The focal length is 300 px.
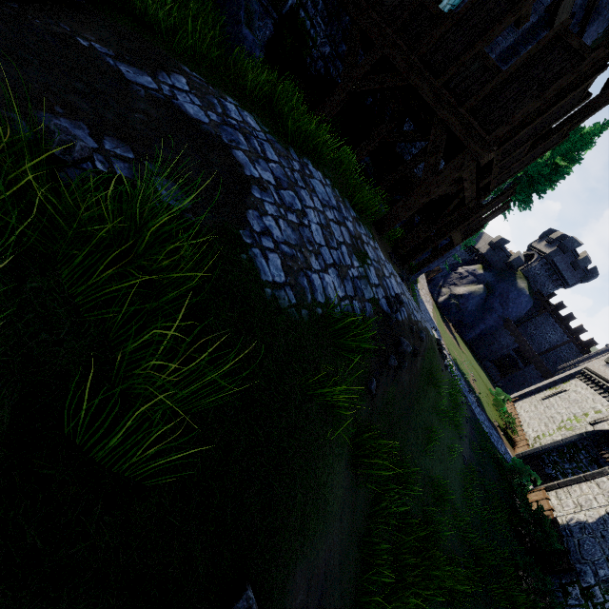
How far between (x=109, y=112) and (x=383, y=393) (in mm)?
4891

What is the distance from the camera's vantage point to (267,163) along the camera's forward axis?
4.10 metres

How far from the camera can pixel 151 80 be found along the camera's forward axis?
3.40 meters

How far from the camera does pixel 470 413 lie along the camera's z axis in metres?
18.4

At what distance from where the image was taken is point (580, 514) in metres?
14.7

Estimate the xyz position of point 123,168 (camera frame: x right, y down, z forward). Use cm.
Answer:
(-138, -103, 232)

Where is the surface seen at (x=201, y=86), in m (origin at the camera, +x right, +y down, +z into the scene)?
(-1.37, -2.89, 4.03)

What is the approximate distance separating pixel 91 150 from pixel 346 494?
13.9 ft

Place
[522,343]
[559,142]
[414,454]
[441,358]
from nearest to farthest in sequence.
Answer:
1. [414,454]
2. [559,142]
3. [441,358]
4. [522,343]

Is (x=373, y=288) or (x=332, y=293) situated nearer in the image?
(x=332, y=293)

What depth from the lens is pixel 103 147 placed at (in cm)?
233

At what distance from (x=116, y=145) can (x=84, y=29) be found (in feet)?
6.33

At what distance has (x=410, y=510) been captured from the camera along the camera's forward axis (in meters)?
5.36

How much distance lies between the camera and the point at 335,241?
4.62m

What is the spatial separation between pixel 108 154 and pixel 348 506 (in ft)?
14.5

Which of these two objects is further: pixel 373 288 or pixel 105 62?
pixel 373 288

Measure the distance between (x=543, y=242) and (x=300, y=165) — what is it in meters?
50.8

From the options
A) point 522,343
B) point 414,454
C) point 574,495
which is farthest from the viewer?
point 522,343

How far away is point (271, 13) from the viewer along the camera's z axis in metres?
7.35

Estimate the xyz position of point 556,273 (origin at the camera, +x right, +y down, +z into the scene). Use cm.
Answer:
(3342, -411, 4044)

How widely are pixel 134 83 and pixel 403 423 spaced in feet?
21.8

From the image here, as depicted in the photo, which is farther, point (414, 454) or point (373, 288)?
point (414, 454)

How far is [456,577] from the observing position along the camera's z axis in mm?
6762
